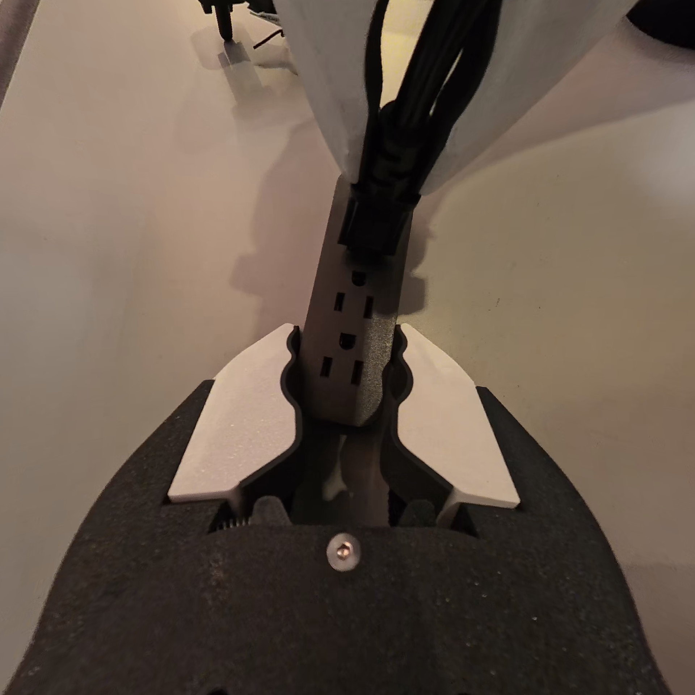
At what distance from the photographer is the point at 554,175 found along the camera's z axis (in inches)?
6.69

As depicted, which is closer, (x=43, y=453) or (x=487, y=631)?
(x=487, y=631)

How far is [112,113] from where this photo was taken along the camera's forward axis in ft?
0.563

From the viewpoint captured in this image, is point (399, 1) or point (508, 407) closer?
point (508, 407)

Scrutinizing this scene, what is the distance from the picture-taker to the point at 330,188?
0.165 metres

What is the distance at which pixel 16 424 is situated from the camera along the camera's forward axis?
13.4cm

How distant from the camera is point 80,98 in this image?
173mm

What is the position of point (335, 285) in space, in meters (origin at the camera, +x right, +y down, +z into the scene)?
(-0.005, -0.027, 0.127)

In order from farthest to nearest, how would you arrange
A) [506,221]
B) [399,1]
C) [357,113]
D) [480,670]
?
[399,1] > [506,221] > [357,113] > [480,670]

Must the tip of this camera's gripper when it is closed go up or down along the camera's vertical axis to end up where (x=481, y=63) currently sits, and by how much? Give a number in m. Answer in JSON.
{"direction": "up", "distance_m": 0.049}

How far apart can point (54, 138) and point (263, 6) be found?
0.141 metres

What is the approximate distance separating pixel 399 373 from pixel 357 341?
0.027m

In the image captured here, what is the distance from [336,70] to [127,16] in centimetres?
24.3

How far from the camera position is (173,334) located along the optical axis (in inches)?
5.72

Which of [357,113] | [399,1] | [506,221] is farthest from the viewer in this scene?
[399,1]

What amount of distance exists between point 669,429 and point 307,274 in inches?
7.60

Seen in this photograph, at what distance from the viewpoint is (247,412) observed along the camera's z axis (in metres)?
0.081

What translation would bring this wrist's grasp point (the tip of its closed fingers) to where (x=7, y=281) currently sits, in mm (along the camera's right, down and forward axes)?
(-173, -25, 5)

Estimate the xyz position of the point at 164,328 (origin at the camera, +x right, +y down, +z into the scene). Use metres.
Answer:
(-0.091, -0.009, 0.146)

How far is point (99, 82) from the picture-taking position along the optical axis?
17.6 centimetres

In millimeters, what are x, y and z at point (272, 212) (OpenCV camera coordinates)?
(-41, -74, 161)

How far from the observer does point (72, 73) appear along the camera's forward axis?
6.97 inches

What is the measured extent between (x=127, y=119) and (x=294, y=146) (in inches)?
3.91

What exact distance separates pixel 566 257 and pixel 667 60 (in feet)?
0.545

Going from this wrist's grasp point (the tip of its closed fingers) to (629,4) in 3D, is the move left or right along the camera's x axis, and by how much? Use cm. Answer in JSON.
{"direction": "right", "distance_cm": 4.9}

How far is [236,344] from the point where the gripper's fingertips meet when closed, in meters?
0.055

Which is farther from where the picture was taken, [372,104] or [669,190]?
[669,190]
